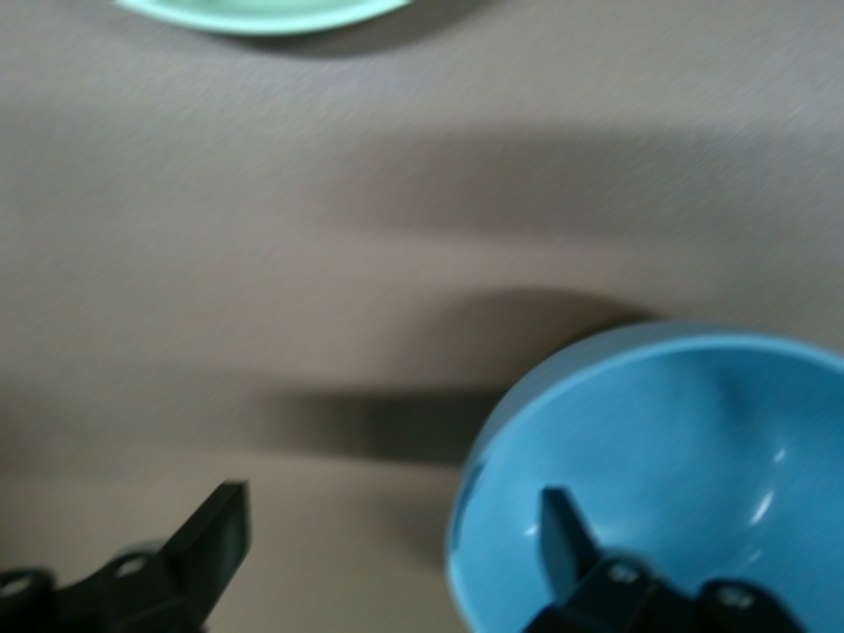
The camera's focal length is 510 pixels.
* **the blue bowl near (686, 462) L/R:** right
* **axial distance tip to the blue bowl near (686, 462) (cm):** 2.7
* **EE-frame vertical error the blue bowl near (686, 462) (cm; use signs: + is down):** -0.7
